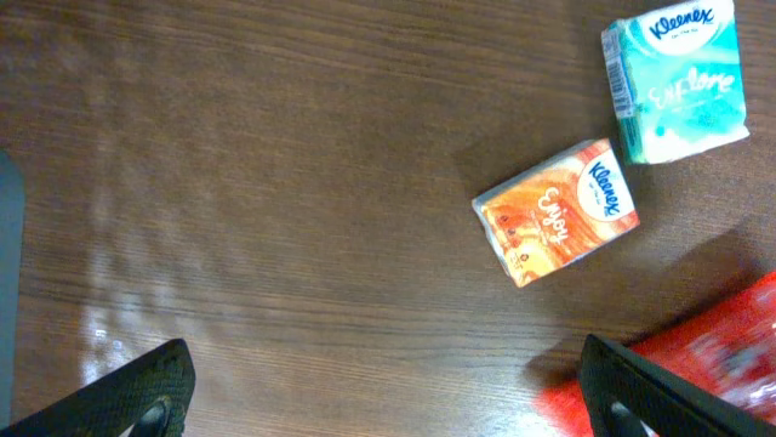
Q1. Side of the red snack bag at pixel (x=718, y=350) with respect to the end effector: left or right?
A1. right

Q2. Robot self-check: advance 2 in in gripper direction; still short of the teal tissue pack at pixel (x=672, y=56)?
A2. Yep.

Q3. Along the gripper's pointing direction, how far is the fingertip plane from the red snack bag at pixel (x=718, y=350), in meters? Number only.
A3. 0.104

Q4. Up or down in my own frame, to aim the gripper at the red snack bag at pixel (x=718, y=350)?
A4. down

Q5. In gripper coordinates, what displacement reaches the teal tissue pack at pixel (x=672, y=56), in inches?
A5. right: 5.6; up: 2.3; forward: 5.5

